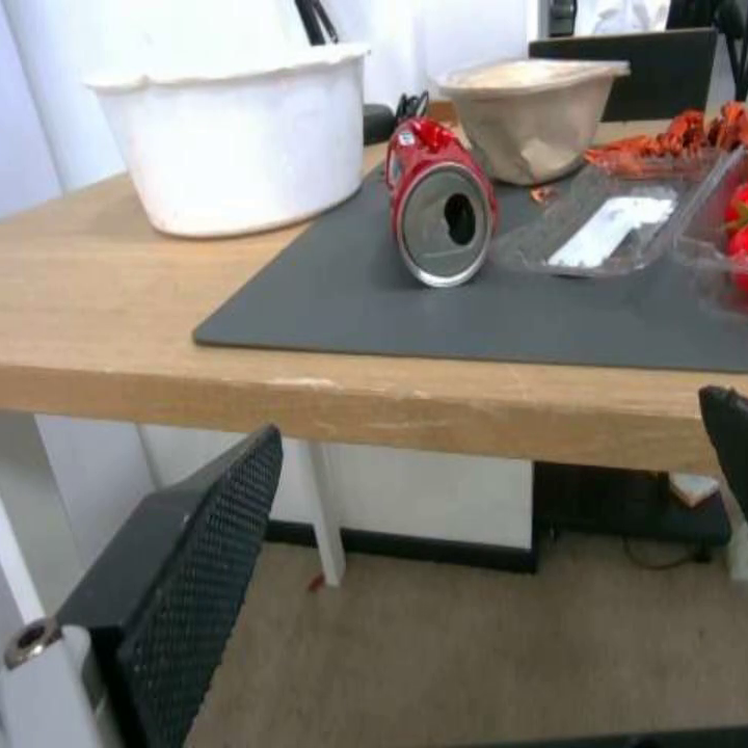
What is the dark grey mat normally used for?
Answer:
Protecting the table surface
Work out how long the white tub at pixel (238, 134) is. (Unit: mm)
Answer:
188
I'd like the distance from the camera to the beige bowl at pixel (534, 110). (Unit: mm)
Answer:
395
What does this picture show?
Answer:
A wooden table holds a white tub, a dented red can lying on a grey mat, a pale bowl and clear plastic packaging, with black gripper fingers in the foreground.
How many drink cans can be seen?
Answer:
One
